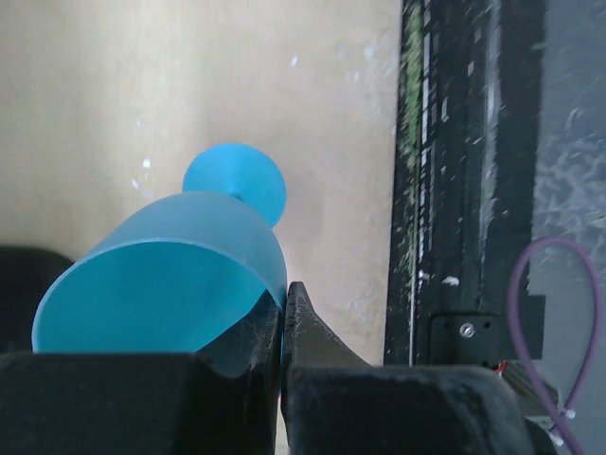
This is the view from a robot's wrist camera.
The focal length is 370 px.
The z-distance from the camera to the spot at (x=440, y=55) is 0.34 m.
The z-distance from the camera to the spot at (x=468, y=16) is 0.33 m.
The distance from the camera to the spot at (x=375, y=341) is 0.37 m.
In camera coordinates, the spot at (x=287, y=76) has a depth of 0.34 m.
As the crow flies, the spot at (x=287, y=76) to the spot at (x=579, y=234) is 0.32 m.
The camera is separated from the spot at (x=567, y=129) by 0.35 m.
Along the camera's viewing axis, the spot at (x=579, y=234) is 0.36 m out.
